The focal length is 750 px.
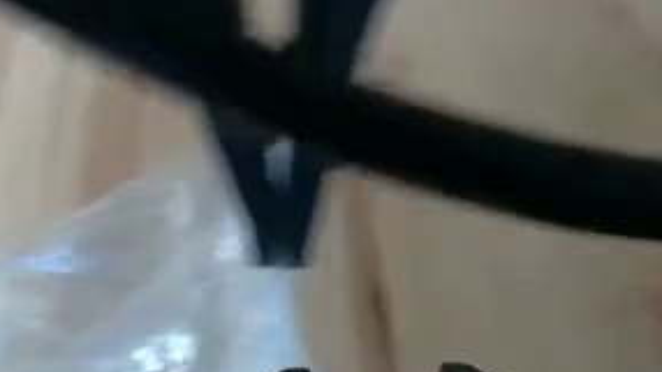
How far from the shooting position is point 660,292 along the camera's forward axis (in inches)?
7.19

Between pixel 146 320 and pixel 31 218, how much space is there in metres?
0.092

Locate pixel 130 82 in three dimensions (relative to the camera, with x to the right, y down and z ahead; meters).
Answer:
(-0.089, -0.046, 0.336)

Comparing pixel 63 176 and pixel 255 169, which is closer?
pixel 255 169

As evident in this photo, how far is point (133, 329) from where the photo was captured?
24.4 centimetres

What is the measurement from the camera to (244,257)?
0.244 meters

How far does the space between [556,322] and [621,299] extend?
0.016 meters

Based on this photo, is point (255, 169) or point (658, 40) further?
point (658, 40)

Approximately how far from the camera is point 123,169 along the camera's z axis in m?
0.299

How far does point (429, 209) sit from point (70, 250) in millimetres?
141

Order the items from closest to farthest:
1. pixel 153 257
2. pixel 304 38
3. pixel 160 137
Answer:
pixel 304 38 < pixel 153 257 < pixel 160 137

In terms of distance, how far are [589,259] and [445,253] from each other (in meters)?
0.039

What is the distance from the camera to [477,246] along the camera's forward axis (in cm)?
21.1

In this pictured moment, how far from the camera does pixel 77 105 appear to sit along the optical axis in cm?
34.4

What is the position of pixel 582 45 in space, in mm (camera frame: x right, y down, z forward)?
(78, -43, 242)

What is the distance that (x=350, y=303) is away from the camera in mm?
217

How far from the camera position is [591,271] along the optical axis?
194 mm

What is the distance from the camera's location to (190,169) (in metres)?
0.282

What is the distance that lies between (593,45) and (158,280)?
160 millimetres

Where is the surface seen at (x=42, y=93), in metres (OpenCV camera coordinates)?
(-0.139, -0.044, 0.363)

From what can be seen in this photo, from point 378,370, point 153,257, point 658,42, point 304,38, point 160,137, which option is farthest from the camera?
point 160,137

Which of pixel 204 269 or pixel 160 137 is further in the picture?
pixel 160 137

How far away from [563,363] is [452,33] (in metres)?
0.131
